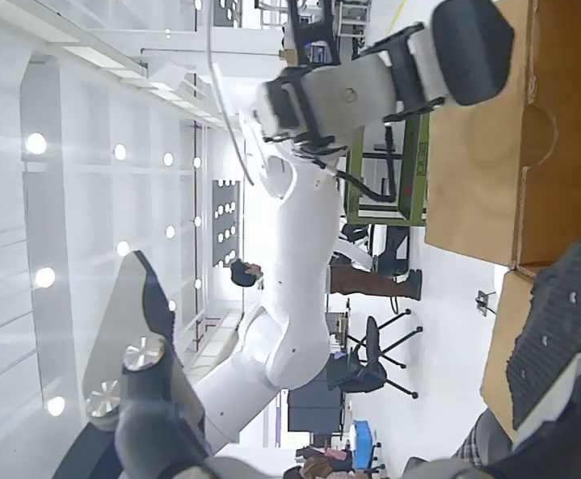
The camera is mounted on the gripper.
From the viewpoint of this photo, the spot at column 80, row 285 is 5210 millimetres away.
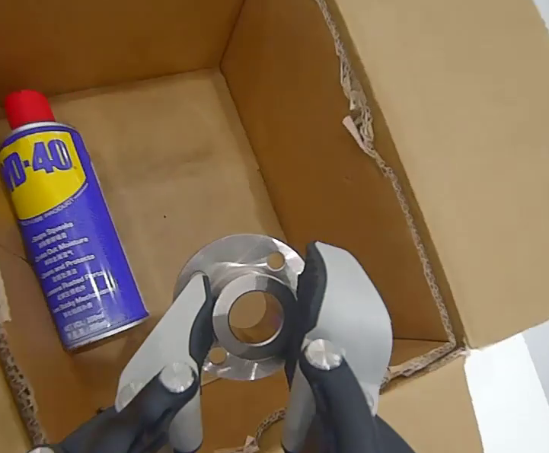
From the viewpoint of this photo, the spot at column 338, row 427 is 70 millimetres away.
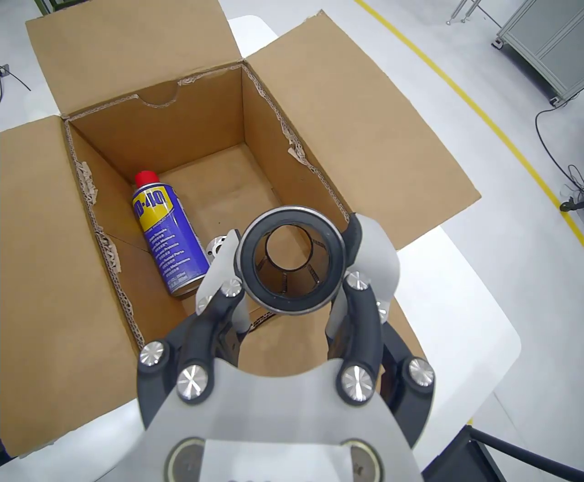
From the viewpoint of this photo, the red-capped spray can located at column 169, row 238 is 291 millimetres away.
